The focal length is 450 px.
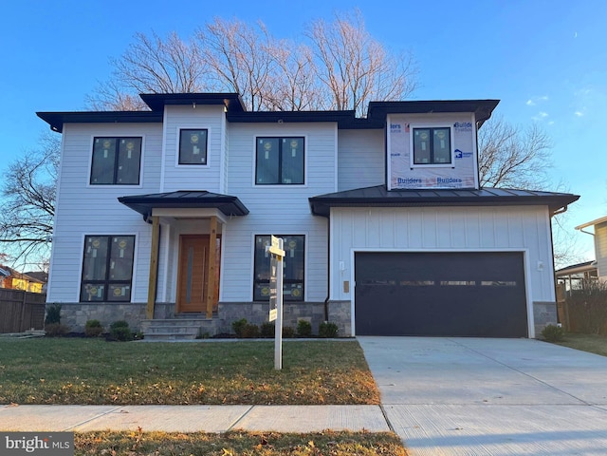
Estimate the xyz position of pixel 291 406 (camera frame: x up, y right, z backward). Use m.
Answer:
(-2.02, -0.13, -5.15)

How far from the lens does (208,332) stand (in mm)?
12031

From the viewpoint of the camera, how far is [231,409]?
5004 mm

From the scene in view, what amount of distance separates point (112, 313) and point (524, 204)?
1196 centimetres

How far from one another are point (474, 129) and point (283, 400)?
11054 millimetres

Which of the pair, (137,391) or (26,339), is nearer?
(137,391)

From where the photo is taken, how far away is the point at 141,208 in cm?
1303

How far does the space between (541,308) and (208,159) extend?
10.1 m

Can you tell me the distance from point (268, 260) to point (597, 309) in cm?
955

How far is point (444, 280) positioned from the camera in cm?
1211

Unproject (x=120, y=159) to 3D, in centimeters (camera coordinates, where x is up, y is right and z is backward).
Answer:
(217, -575, -1431)

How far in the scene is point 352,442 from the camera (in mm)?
3781

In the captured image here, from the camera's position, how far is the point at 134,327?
1315cm

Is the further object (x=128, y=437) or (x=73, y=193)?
(x=73, y=193)

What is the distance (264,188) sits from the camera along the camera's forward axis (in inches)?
551

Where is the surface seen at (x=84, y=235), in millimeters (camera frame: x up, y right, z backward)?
(-218, -6693, -13906)

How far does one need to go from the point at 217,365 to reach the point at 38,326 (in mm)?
12379

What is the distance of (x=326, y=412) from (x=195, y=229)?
33.6 ft

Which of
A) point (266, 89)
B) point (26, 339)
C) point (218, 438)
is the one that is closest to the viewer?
point (218, 438)

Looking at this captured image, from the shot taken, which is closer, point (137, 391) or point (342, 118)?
point (137, 391)

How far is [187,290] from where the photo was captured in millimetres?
14164

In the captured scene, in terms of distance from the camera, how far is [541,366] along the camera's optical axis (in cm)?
768

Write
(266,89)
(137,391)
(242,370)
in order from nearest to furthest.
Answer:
(137,391) < (242,370) < (266,89)
